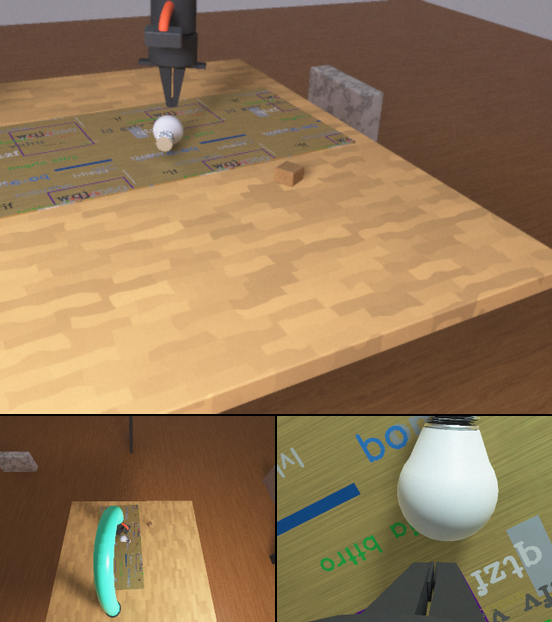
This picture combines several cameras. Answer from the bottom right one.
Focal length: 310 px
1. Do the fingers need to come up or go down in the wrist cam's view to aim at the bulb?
Up.
